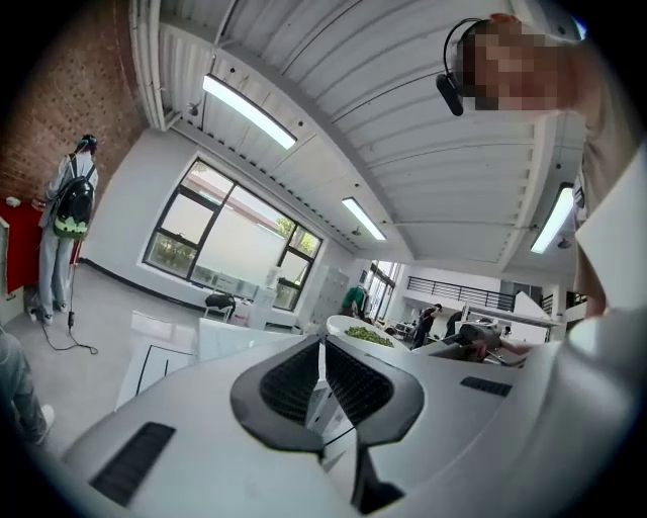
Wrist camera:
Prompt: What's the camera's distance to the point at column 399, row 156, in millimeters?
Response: 1466 millimeters

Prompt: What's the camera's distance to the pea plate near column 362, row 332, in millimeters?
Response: 228 millimeters

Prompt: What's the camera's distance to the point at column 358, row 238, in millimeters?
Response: 4163 millimeters

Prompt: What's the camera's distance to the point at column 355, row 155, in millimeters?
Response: 1640 millimeters

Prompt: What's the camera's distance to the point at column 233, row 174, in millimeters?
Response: 2527 millimeters

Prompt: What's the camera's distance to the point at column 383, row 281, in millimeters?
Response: 6075 millimeters

